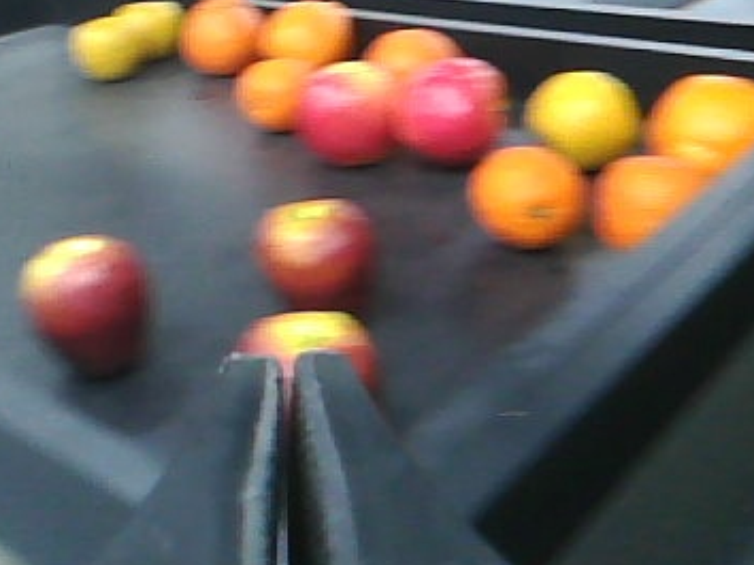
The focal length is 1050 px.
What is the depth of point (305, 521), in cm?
10.1
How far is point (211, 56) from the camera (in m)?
1.246
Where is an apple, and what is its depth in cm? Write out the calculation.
Pixel: (82, 286)
Edge pixels: (84, 235), (84, 374)
Size in the image = 374 - 235 = 139 px
True size ≈ 8.5 cm
Depth = focal length × true size / size in the image = 1050 × 8.5 / 139 = 64.2 cm
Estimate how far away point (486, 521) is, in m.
0.426
